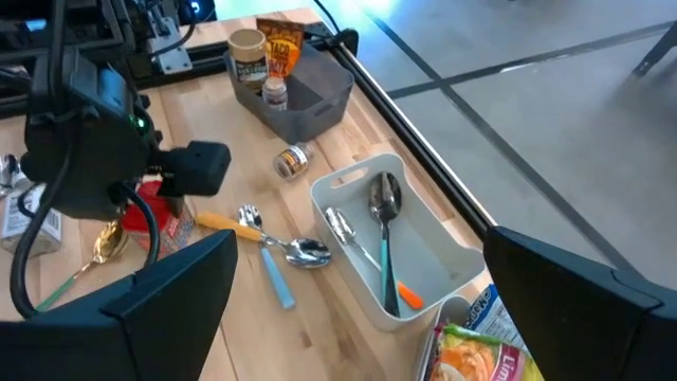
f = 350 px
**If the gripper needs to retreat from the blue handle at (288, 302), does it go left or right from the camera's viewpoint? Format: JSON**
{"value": "right"}

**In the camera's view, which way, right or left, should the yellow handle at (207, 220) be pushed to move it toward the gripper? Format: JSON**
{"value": "right"}

